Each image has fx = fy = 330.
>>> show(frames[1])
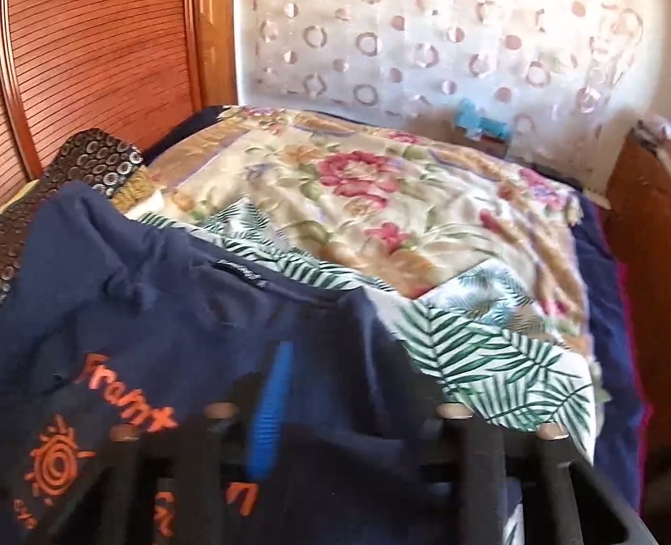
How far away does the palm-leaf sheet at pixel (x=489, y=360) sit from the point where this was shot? 29.3cm.
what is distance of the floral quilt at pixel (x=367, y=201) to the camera 91.2cm.
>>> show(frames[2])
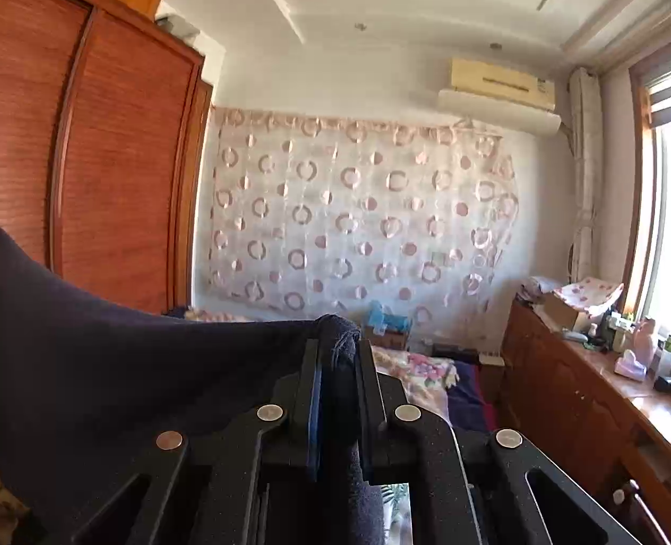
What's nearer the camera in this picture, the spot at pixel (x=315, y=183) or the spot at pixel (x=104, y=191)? The spot at pixel (x=104, y=191).
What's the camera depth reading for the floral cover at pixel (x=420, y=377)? 147.0cm.
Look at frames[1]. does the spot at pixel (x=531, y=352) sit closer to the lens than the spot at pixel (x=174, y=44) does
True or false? True.
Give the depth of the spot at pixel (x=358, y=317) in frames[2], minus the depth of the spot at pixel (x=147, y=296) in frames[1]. 210.0cm.
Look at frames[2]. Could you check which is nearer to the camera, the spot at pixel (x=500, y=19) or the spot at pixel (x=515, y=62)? The spot at pixel (x=500, y=19).
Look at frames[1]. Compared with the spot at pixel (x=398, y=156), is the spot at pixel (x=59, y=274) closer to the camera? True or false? True.
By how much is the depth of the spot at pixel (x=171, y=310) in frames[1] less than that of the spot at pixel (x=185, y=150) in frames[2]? 113.0cm.
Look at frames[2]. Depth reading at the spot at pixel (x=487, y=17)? 143.7cm.
